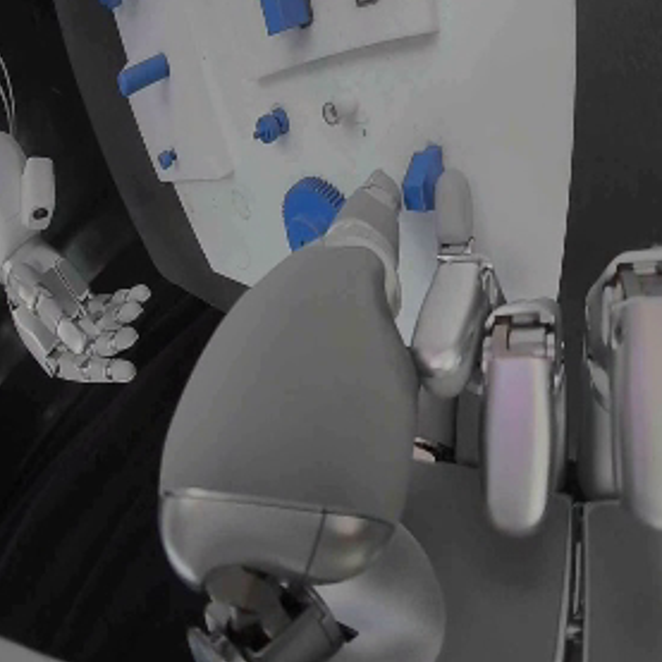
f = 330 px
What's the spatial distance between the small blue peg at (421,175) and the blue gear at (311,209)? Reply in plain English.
The vector from the small blue peg at (421,175) to the blue gear at (311,209) has a length of 3 in.
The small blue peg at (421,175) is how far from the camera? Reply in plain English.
The estimated depth of the small blue peg at (421,175) from the camera is 5 in.
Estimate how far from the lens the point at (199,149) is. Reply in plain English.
The point at (199,149) has a depth from the camera of 10 in.
